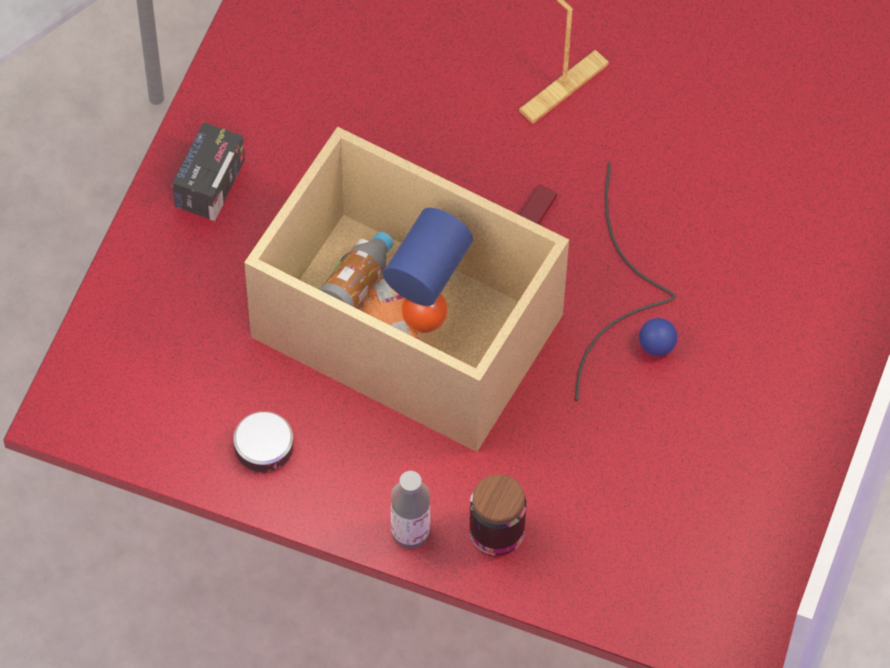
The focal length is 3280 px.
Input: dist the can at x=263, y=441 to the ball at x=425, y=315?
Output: 1 ft
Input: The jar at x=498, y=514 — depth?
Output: 15 ft
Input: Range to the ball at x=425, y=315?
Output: 15 ft
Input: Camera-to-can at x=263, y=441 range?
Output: 15 ft
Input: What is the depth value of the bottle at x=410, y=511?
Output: 15 ft
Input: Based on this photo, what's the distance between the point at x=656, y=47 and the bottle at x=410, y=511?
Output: 3 ft
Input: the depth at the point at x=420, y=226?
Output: 15 ft
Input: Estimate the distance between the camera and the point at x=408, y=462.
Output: 16 ft
